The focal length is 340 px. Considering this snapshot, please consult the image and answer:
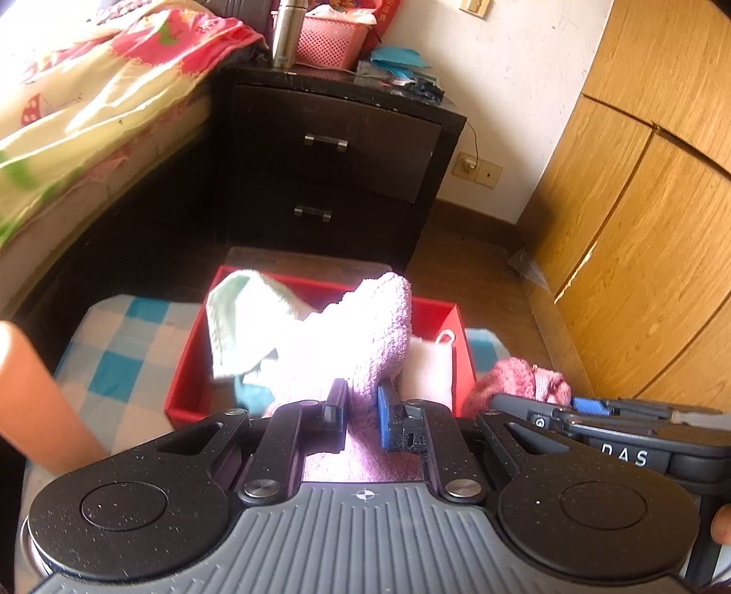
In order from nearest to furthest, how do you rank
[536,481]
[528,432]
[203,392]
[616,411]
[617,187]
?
[536,481]
[528,432]
[616,411]
[203,392]
[617,187]

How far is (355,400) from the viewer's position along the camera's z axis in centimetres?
13.7

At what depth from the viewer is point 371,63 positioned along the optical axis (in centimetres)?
70.7

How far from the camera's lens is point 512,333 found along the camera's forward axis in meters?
0.917

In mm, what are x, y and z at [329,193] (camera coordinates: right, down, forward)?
(-80, -267, 746)

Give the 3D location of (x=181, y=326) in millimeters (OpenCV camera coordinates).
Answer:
(-214, 18, 361)

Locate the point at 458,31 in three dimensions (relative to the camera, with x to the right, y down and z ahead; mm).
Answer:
(279, -831, 739)

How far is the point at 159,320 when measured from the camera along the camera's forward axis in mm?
356

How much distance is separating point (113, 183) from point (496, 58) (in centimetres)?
105.7

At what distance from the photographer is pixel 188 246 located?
693 millimetres

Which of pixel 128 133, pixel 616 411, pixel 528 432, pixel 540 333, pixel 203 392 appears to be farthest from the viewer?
pixel 540 333

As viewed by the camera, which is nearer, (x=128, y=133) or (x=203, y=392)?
(x=203, y=392)

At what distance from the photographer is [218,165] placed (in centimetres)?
69.4

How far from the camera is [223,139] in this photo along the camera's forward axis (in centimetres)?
64.9

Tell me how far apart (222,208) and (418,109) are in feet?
1.699

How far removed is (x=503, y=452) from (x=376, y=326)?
0.091 meters

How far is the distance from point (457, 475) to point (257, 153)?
76.3 centimetres

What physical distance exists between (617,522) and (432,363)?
0.320m

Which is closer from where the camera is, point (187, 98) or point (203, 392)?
point (203, 392)

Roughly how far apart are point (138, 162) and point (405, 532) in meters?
0.590

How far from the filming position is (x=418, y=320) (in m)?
0.406

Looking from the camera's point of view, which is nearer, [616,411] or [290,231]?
[616,411]

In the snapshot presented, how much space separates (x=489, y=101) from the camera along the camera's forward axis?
89.0cm
